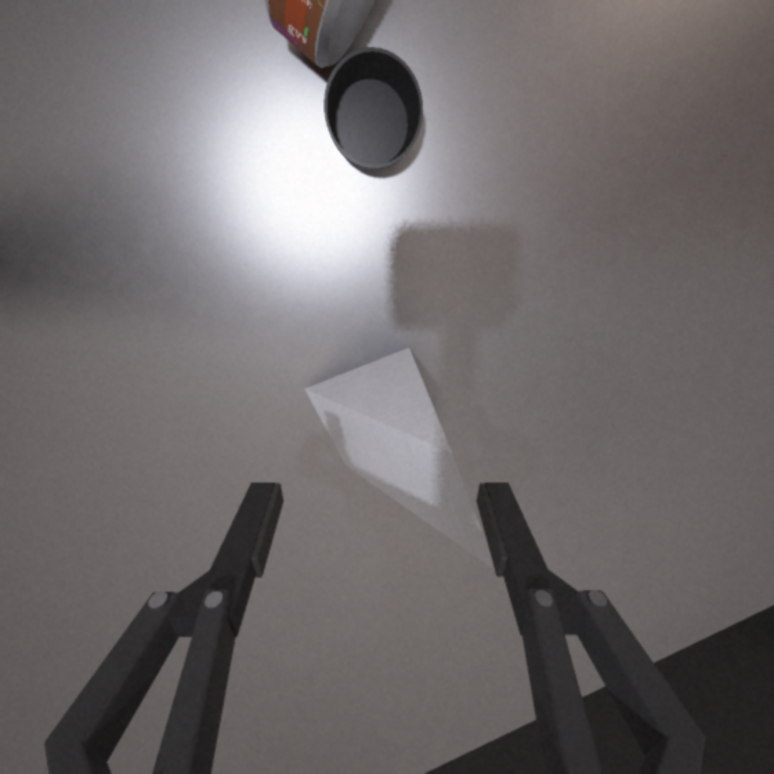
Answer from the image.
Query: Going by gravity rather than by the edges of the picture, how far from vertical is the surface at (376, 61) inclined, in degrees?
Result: 2°
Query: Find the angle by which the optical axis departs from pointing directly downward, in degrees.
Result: 25°
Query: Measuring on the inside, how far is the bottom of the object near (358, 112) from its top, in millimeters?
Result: 36 mm
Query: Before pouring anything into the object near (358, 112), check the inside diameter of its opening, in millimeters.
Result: 52 mm
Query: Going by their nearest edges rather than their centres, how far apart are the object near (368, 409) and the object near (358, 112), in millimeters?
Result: 127 mm
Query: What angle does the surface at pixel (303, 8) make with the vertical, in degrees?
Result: 36°
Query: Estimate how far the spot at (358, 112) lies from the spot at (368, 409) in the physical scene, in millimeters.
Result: 188 mm
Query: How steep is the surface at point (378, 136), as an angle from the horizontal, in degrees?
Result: 0°
